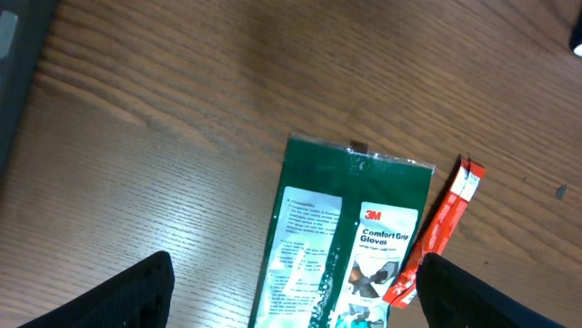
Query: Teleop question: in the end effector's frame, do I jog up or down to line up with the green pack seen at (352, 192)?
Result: down
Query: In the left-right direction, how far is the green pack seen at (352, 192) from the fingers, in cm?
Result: right by 5.2 cm
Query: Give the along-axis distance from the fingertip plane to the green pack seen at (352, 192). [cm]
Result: 15.0 cm
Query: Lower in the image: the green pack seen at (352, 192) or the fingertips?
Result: the fingertips
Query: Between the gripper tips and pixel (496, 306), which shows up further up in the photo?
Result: the gripper tips
